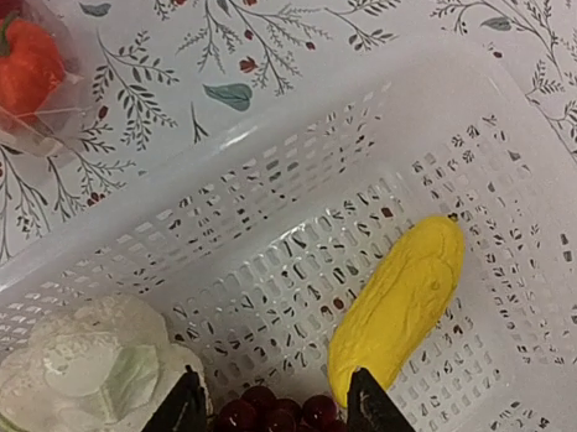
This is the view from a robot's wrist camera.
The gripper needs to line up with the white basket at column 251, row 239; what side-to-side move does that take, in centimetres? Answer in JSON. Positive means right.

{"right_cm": -1.1}

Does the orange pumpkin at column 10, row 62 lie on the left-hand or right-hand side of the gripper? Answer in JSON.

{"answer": "left"}

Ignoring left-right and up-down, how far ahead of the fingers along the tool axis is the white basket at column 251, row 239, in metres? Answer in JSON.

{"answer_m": 0.147}

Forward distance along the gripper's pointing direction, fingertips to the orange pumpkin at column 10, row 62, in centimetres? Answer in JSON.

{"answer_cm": 16.7}

